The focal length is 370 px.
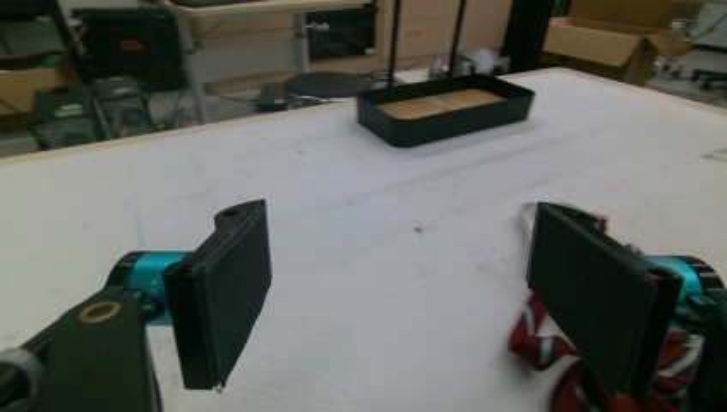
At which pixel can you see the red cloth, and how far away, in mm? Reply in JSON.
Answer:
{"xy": [551, 361], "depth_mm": 158}

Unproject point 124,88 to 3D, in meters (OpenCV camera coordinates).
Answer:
(-0.938, -0.461, 1.447)

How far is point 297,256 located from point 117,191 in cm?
17.1

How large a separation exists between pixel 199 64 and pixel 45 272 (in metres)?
1.657

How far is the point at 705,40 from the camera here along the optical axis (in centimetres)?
377.4

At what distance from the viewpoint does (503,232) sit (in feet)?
0.859

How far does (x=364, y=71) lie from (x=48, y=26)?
6.386 feet

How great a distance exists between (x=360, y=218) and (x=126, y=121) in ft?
4.881

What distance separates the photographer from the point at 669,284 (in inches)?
2.55

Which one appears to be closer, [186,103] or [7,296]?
[7,296]

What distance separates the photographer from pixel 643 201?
30.0cm

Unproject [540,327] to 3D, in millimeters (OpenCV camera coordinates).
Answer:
(93, 63, 194)

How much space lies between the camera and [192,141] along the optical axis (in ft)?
1.224

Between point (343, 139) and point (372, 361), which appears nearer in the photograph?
point (372, 361)

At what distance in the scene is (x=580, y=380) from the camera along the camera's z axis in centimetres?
16.5

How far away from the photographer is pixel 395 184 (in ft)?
1.026

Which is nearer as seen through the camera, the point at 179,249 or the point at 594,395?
the point at 594,395

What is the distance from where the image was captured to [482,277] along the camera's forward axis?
8.89 inches
